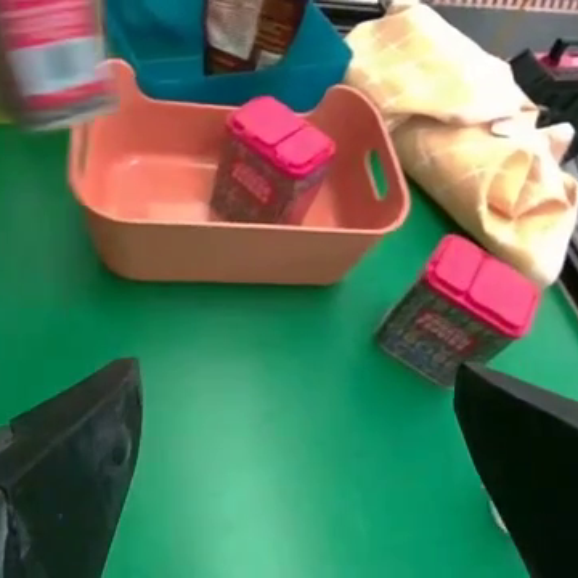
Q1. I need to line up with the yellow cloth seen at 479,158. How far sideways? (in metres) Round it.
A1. 0.17 m right.

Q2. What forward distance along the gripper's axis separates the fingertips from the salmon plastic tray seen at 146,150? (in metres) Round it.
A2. 0.32 m.

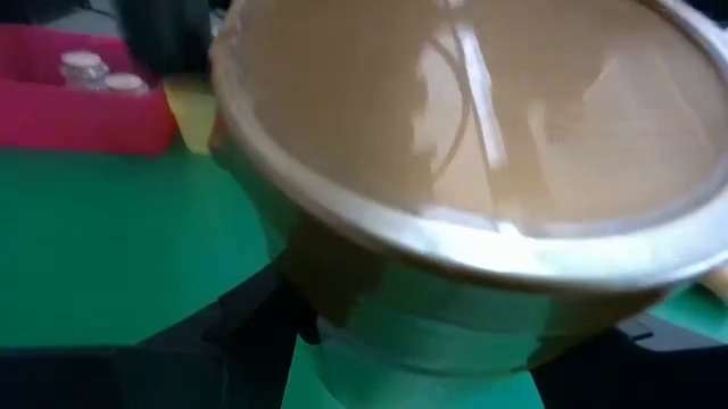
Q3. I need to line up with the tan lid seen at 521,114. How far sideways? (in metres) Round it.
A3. 0.02 m right.

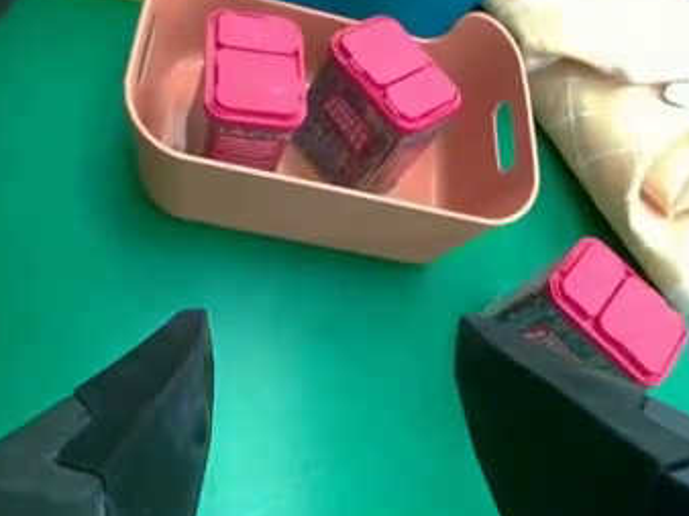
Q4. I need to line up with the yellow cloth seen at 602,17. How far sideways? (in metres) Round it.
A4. 0.20 m right.

